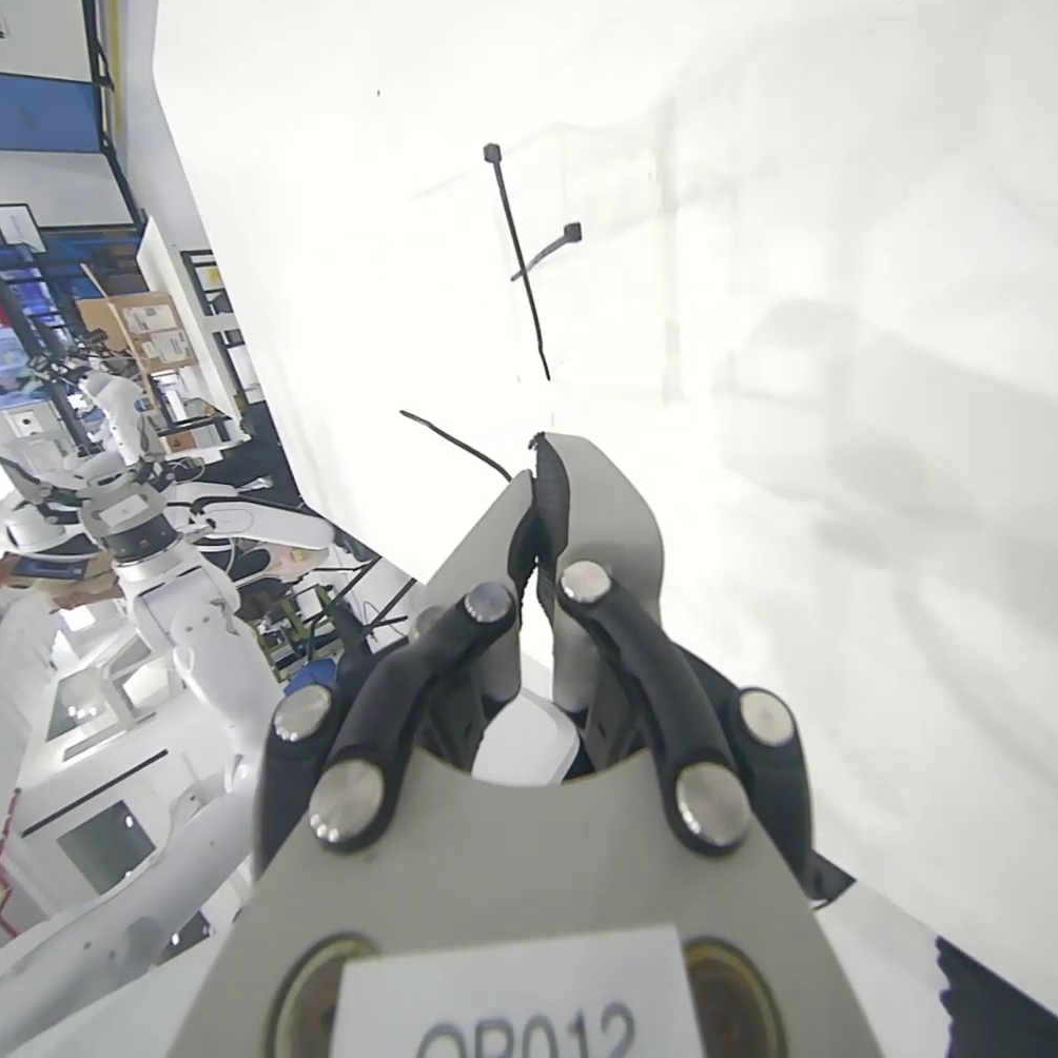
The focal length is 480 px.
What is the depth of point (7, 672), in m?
4.315
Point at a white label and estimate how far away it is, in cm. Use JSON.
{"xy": [518, 999], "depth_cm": 4.4}
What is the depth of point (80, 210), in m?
3.687
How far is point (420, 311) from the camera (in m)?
0.298
